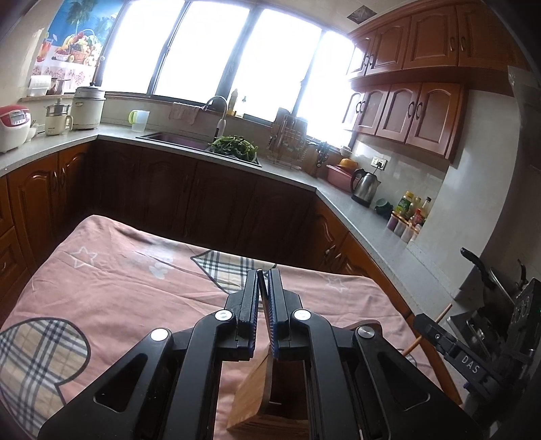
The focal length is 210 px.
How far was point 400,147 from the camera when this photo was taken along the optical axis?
103.6 centimetres

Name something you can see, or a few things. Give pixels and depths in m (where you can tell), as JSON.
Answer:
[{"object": "grey counter", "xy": [355, 210]}, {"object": "pink cloth", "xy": [118, 298], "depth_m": 0.258}, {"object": "wooden holder", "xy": [254, 403]}]

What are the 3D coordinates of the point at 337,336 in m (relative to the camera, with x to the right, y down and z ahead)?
(0.029, 0.043, 0.067)

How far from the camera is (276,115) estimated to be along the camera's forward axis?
1461 millimetres

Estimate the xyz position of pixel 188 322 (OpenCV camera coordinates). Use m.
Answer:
(-0.108, 0.151, 0.278)

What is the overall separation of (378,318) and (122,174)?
140.1 centimetres

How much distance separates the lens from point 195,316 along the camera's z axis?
0.957ft

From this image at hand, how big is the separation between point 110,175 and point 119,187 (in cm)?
10.1

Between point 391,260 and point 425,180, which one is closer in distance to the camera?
point 391,260

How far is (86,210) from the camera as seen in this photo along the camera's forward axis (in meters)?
1.03

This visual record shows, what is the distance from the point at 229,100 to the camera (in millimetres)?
1429

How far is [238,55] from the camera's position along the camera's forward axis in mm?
1395

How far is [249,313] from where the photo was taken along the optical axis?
0.255ft

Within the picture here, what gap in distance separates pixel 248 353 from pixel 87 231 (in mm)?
459

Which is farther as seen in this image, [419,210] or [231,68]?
[231,68]

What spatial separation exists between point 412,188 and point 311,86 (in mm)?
1270

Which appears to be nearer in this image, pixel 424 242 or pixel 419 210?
pixel 424 242

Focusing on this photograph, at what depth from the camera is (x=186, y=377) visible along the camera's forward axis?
4.4cm
